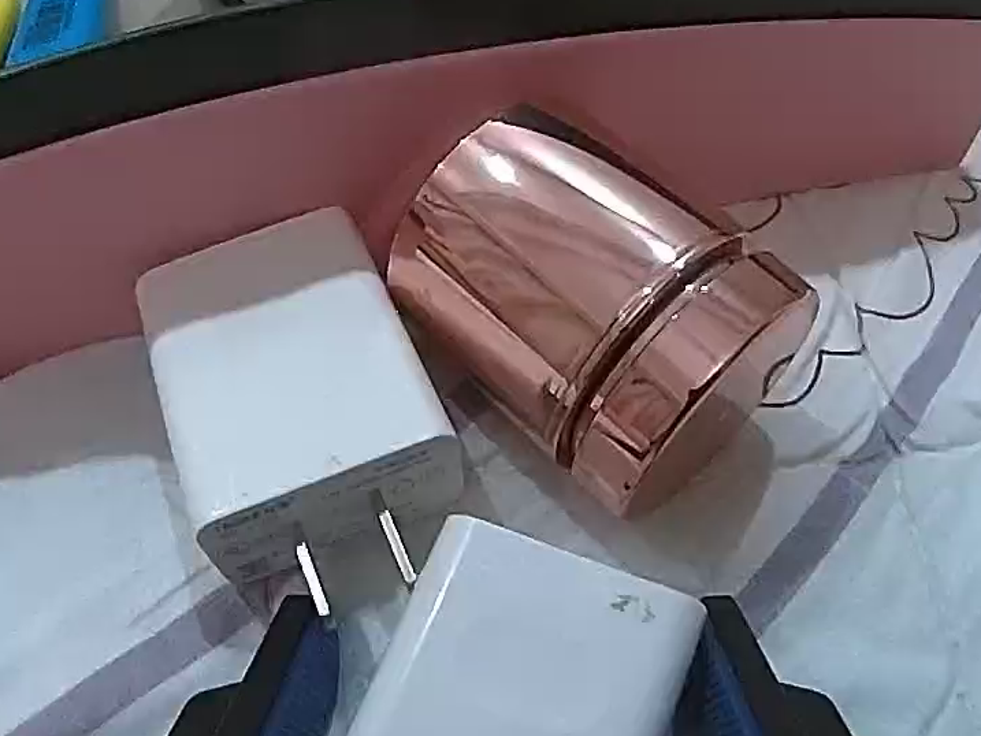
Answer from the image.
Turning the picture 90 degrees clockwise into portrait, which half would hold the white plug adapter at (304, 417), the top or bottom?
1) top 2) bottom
1)

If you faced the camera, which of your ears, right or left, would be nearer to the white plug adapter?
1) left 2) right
2)

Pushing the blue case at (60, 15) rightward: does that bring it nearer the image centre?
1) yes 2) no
1)

